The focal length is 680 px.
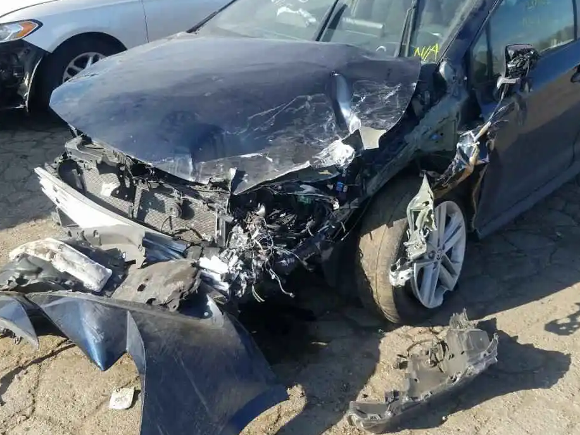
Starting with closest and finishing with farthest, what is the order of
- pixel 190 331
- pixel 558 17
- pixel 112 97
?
pixel 190 331 → pixel 112 97 → pixel 558 17

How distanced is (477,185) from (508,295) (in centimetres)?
74

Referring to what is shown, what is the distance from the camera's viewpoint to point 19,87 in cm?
555

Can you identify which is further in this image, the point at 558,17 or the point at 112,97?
the point at 558,17

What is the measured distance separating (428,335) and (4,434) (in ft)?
6.41

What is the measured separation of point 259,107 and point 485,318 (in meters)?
1.64

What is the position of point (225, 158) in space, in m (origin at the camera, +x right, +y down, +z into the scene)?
(-0.27, -0.24, 2.79)

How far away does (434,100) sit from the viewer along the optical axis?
3.21m

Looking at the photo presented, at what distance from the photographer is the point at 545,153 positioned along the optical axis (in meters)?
3.95

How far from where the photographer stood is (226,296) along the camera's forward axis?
271 cm

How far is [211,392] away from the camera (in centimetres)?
250

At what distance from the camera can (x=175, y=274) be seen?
274cm

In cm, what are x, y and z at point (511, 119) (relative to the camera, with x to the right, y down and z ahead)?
(113, -50, 347)

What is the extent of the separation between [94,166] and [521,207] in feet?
7.81

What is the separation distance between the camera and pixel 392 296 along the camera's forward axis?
3.18 metres

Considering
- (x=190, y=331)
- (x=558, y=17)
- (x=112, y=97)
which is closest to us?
(x=190, y=331)

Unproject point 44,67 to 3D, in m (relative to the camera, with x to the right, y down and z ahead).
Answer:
(-2.01, -1.23, 5.60)

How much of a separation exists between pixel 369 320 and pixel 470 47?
145 cm

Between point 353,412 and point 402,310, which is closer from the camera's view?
point 353,412

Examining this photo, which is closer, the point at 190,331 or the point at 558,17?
the point at 190,331

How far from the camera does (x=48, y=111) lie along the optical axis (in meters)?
6.02

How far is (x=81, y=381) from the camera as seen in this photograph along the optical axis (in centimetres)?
304

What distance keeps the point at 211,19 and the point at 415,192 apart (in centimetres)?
187
